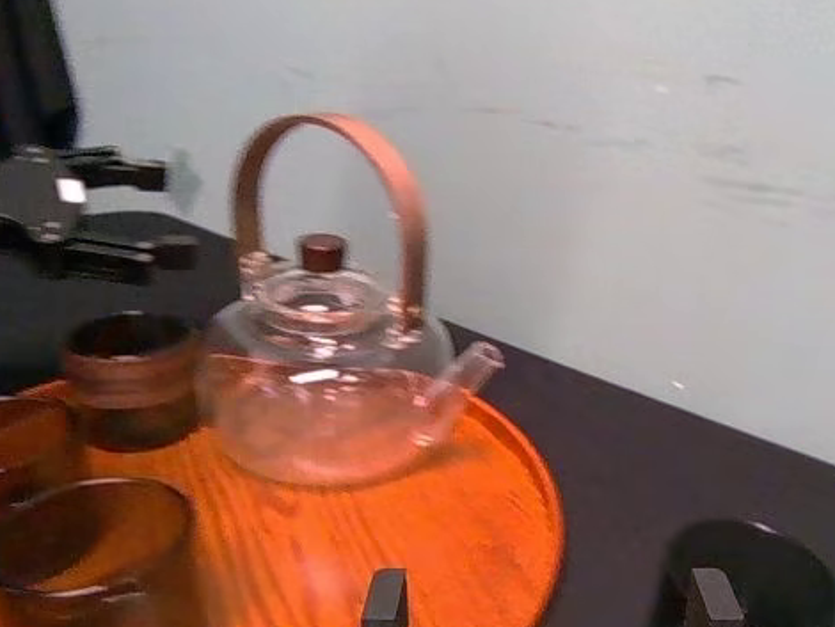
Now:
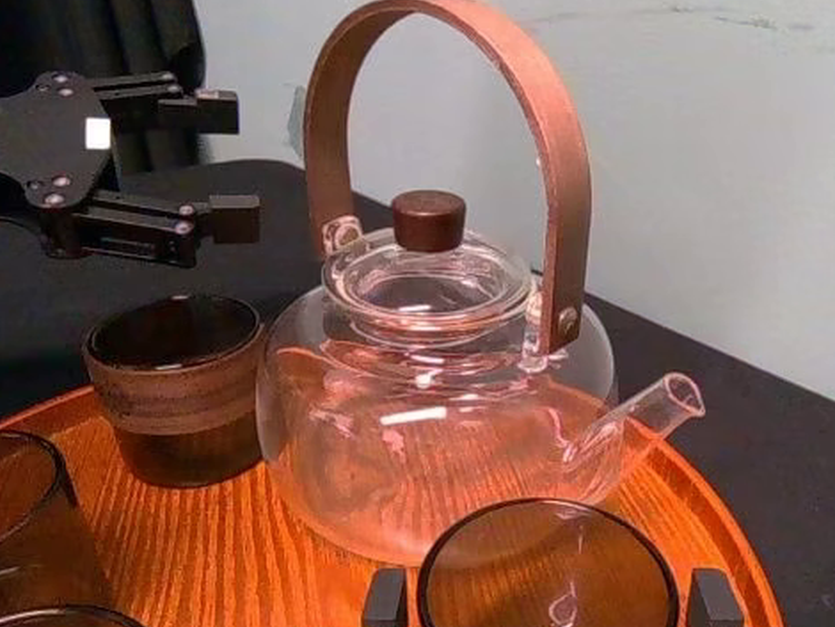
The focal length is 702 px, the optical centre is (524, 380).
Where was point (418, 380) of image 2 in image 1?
[318, 356]
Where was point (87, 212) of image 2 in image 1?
[73, 246]
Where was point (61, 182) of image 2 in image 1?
[50, 224]
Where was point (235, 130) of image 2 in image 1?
[160, 189]
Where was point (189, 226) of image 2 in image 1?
[150, 256]
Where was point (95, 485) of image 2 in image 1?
hidden
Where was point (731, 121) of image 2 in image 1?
[531, 189]
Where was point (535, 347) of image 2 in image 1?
[395, 331]
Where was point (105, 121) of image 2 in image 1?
[76, 182]
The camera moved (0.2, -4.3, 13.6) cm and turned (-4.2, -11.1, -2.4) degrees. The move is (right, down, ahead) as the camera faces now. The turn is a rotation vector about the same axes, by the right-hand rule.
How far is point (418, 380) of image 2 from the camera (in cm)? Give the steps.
Match in image 1: (318, 356)
Lens distortion: small
Without the rotation = (318, 356) rotated by (4.2, 11.1, 2.4) degrees = (461, 300)
Disparity in y = 300 - 380 = -80 px
Pixels from centre = 300 - 380 = -80 px
Depth = (focal length * move down - pixels from centre * move ahead) / disparity = (702 * (-4.3) - (-80) * 13.6) / (-80) = (-3018.6 - (-1088)) / (-80) = -1930.6 / (-80) = 24.1 cm
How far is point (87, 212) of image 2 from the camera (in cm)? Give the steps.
Match in image 1: (73, 246)
Lens distortion: small
Without the rotation = (73, 246) rotated by (4.2, 11.1, 2.4) degrees = (247, 193)
Disparity in x = 247 - 87 = 160 px
Pixels from centre = 247 - 524 = -277 px
Depth = (focal length * move right - pixels from centre * move ahead) / disparity = (702 * 0.2 - (-277) * 13.6) / 160 = (140.4 - (-3767.2)) / 160 = 3907.6 / 160 = 24.4 cm
